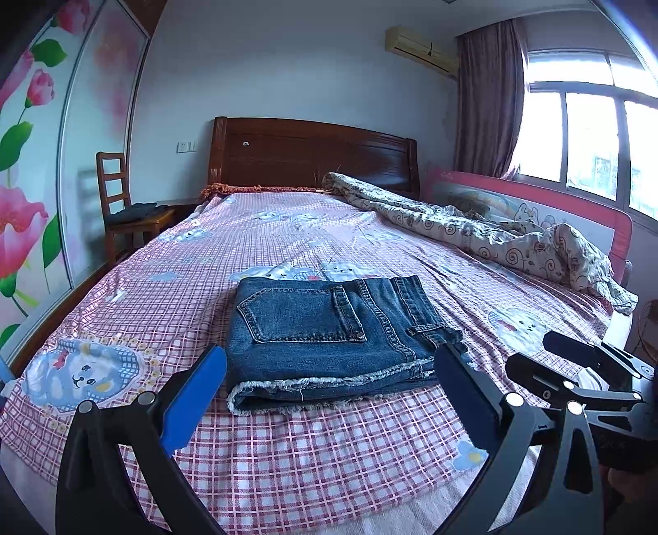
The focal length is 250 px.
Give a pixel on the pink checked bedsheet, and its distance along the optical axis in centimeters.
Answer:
[287,444], 16.2 centimeters

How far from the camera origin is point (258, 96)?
1.56 meters

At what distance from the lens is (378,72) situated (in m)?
1.71

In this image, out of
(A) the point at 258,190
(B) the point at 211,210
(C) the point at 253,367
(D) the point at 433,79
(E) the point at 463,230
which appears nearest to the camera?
(C) the point at 253,367

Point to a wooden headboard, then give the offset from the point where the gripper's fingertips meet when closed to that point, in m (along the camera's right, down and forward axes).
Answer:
(312, 152), offset (-0.132, -1.006, 1.671)

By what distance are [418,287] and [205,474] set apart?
0.35 meters

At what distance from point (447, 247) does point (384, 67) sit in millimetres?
2044

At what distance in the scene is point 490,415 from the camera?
47mm

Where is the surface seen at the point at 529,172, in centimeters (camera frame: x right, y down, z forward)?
(172.0, -90.4, 153.3)

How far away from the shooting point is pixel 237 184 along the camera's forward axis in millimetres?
1695

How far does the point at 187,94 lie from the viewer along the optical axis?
1.36 m

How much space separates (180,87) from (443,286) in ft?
7.32

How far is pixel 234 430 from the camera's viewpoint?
0.17m

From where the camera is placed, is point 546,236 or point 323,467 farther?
point 546,236

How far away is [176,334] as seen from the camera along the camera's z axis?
0.856ft

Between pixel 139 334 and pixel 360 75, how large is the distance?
7.865 ft

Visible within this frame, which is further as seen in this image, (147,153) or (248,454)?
(147,153)

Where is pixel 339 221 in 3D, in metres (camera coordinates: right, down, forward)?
(0.039, -0.224, 1.006)

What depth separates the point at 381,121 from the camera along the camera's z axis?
6.293 feet

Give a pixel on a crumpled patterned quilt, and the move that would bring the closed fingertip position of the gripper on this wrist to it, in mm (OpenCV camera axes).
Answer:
(493, 230), offset (597, -206, 643)

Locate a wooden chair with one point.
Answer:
(123, 205)
